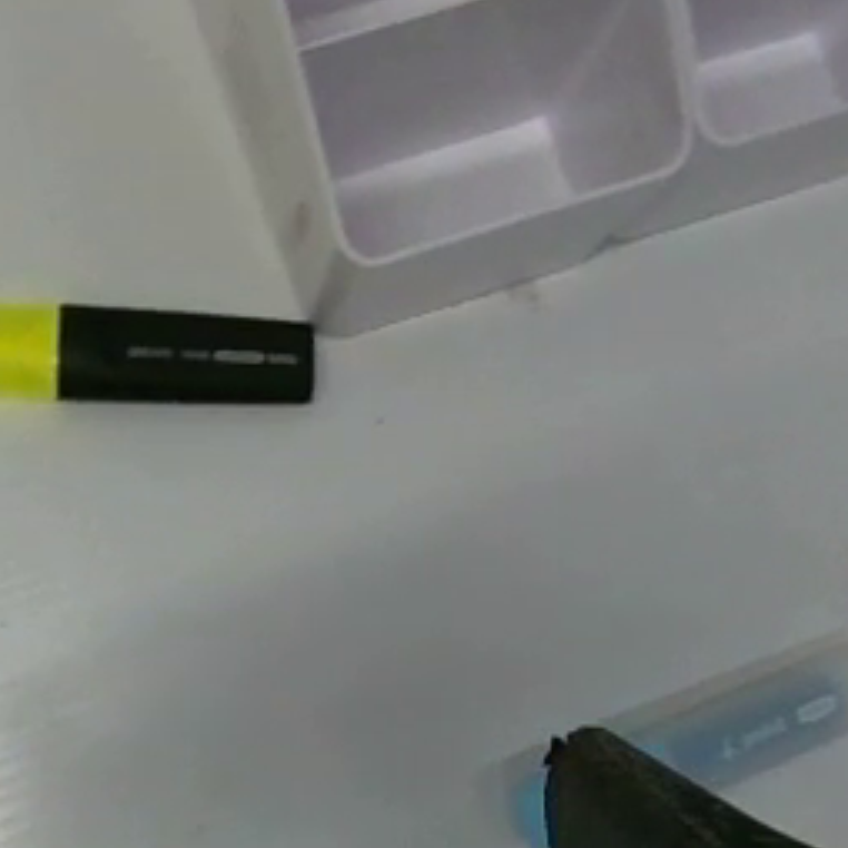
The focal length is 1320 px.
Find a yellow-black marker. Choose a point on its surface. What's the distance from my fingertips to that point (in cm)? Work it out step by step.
Where the fingertips would meet: at (183, 743), depth ≈ 14.9 cm
Yellow-black marker: at (11, 352), depth ≈ 36.5 cm
Ahead = object depth - fingertip depth = 36.5 - 14.9 = 21.6 cm
Right of the fingertips ≈ -5.7 cm
Down from the fingertips ≈ -8.5 cm
Straight-line distance = √(ahead² + right² + down²) = √(21.6² + (-5.7)² + (-8.5)²) = 23.9 cm
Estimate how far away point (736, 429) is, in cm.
39.4
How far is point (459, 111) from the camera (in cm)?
36.8
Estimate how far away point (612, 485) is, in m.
0.389
